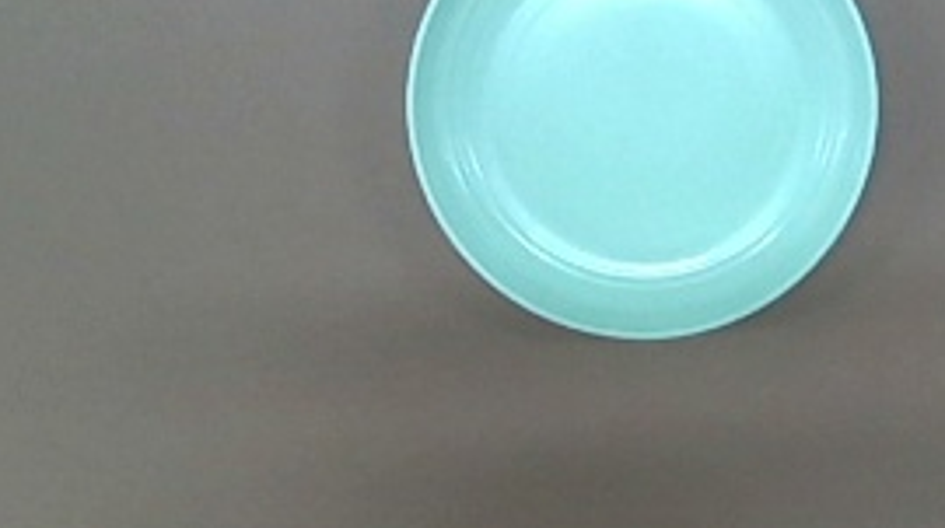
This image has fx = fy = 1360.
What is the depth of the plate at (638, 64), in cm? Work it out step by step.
Real size ≈ 19.7 cm
Edge pixels: (407, 104), (876, 104)
Apparent size = 876 − 407 = 469 px
Depth = focal length × real size / apparent size = 1360 × 19.7 / 469 = 57.1 cm
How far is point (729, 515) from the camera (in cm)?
62.4
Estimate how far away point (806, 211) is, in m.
0.59
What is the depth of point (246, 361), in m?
0.61
